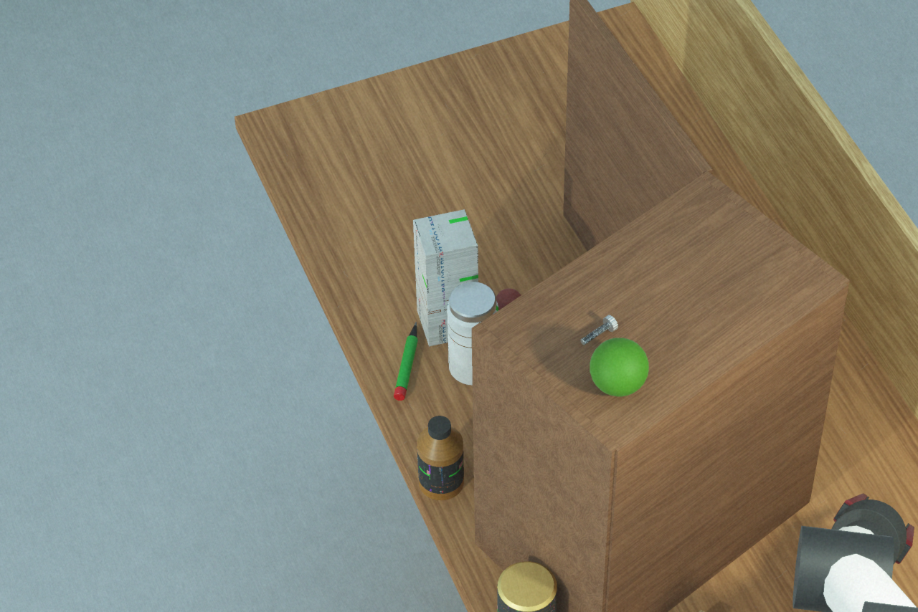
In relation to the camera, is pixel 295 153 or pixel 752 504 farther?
pixel 295 153

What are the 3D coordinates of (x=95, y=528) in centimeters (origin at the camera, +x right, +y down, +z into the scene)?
(-63.0, 38.5, 388.9)

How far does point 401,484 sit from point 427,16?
47.81 inches

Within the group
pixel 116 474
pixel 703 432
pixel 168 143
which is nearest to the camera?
pixel 703 432

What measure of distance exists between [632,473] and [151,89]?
7.490 feet

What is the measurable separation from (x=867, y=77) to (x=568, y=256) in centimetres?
152.0

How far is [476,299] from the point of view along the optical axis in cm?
303.4

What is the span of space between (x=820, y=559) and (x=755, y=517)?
409mm

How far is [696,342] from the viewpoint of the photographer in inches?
102.42

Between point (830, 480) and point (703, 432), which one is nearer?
point (703, 432)

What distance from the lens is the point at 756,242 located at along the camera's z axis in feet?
8.863

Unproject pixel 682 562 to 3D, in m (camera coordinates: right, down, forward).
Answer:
(0.280, 0.322, 2.818)

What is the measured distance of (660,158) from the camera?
2892 millimetres

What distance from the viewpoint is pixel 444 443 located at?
2931 mm

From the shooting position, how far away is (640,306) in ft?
8.657

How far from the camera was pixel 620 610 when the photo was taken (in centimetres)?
277.6

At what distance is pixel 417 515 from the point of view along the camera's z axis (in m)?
3.896
